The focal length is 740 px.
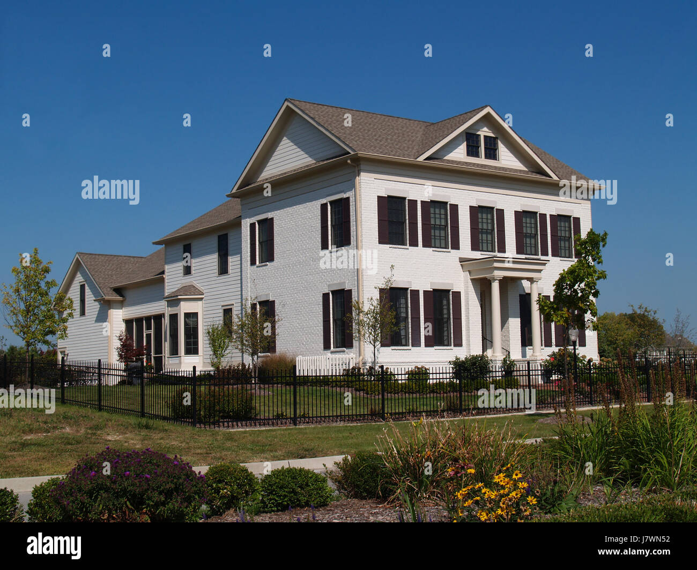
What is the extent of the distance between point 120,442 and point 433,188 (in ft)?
60.6

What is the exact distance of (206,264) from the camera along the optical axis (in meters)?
37.6

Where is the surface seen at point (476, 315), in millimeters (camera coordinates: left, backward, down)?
(-5271, -30562, 1243)

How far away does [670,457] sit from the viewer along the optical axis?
32.2ft

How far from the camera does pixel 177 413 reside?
18641 millimetres

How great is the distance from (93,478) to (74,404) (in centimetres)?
1552

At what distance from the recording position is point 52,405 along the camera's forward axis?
67.3 feet

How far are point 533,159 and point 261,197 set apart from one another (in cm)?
1232

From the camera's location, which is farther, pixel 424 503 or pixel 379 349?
pixel 379 349

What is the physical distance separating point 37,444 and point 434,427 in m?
9.11

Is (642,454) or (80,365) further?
(80,365)

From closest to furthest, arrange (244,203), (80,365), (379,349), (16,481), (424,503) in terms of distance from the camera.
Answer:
(424,503) < (16,481) < (80,365) < (379,349) < (244,203)

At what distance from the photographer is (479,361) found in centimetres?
2905

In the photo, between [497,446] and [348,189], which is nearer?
[497,446]

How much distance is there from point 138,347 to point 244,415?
77.5 ft

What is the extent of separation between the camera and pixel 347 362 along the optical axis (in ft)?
91.4

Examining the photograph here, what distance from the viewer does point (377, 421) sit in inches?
783

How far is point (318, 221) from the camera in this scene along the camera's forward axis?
99.8ft

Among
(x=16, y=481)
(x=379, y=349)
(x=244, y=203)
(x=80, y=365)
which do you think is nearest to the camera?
(x=16, y=481)

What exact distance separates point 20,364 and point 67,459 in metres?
11.4

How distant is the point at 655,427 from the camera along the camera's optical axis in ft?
33.2

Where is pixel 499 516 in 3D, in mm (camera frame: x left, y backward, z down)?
(-1611, -7945, 2469)

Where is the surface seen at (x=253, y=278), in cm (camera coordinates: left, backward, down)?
(429, -3372, -30)
